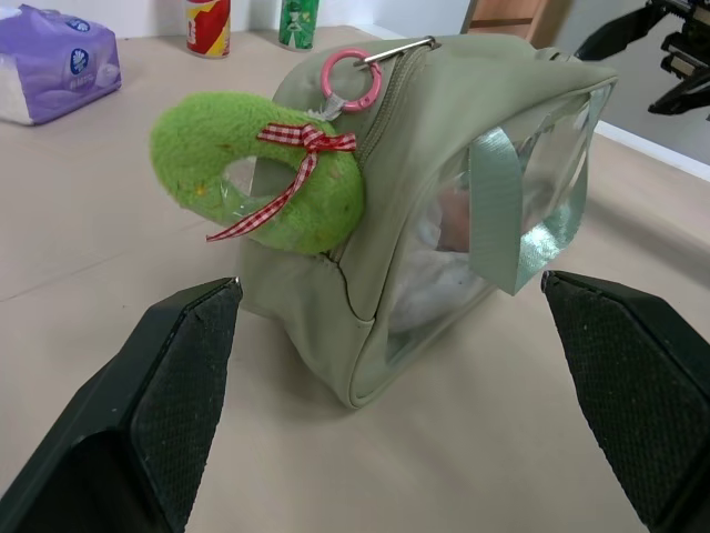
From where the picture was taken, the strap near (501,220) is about 0.188 metres away.
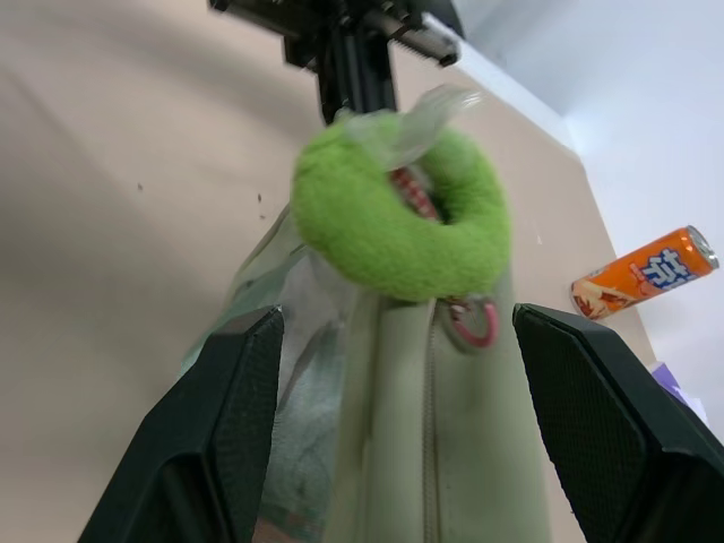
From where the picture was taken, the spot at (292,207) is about 0.107 metres away.
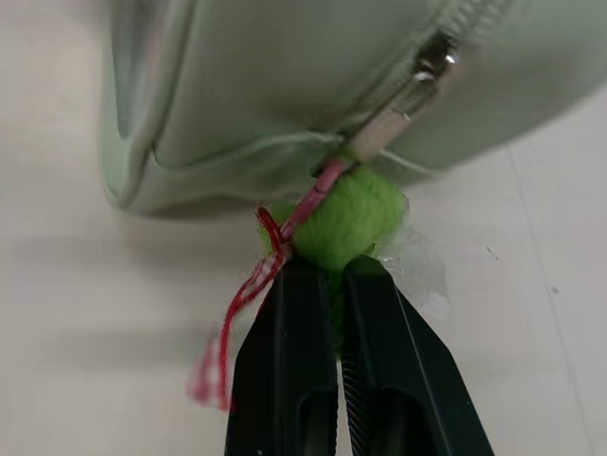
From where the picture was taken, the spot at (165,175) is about 0.109 metres away.
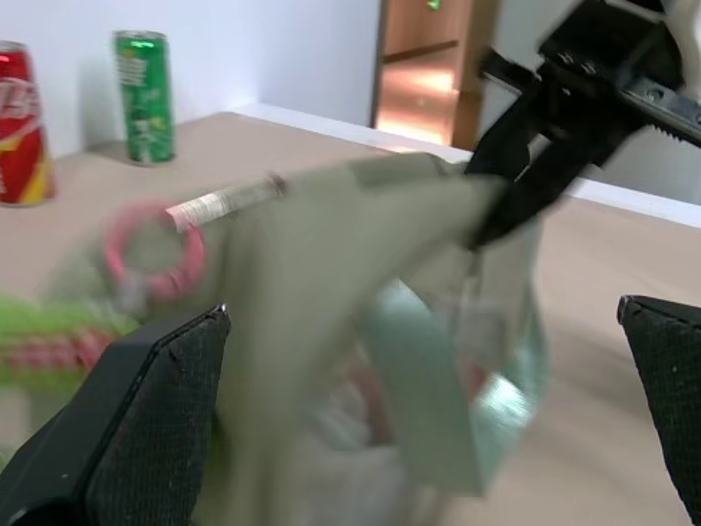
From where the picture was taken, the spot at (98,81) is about 0.710 metres away.
